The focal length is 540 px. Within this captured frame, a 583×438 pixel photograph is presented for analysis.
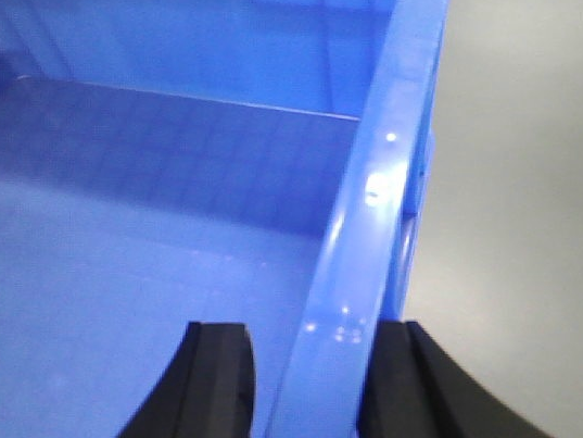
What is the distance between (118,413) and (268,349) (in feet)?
0.256

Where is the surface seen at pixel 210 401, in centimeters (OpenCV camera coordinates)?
(-1.4, 3.0, 9.0)

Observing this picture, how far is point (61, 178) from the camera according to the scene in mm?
352

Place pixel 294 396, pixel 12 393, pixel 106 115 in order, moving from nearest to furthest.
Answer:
pixel 294 396 → pixel 12 393 → pixel 106 115

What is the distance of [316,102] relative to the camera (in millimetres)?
341

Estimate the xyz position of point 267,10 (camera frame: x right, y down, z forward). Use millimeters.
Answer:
(-13, -110, 282)

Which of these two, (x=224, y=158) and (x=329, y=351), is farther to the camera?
(x=224, y=158)

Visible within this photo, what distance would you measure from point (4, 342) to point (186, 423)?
0.832 feet

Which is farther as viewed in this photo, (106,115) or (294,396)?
(106,115)

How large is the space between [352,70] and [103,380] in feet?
0.696

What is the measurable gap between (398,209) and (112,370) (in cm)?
20.9

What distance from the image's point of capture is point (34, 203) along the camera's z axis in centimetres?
34.4

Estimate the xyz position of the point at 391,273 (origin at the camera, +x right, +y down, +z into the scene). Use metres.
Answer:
(0.025, 0.014, 0.135)

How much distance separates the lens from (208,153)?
0.344 metres

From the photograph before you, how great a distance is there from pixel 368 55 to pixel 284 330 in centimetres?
15.3

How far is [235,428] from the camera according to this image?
0.278 ft

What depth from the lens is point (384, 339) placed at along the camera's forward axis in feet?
0.352

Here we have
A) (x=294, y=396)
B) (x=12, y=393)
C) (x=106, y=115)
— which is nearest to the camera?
(x=294, y=396)

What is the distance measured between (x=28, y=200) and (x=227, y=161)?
0.422ft

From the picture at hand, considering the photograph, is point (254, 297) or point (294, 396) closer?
point (294, 396)

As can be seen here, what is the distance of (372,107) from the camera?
0.476ft

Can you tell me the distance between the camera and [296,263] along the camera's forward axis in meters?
0.300

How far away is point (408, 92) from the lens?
0.147 meters
